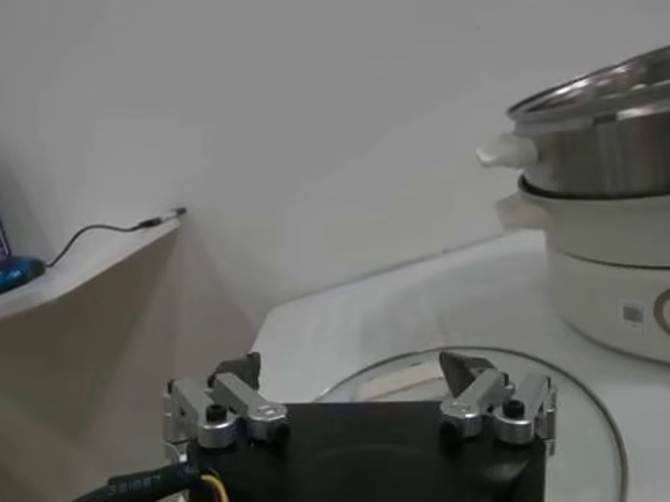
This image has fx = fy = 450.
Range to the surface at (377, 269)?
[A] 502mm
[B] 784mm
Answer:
B
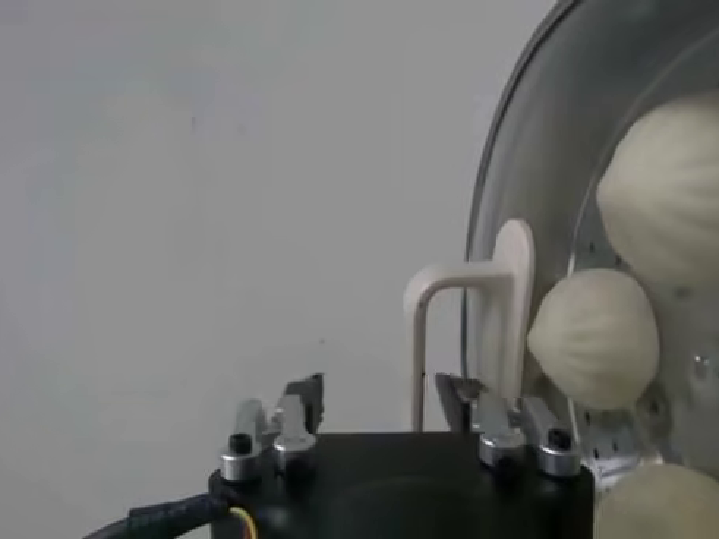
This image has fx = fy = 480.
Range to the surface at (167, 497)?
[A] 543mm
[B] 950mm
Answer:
A
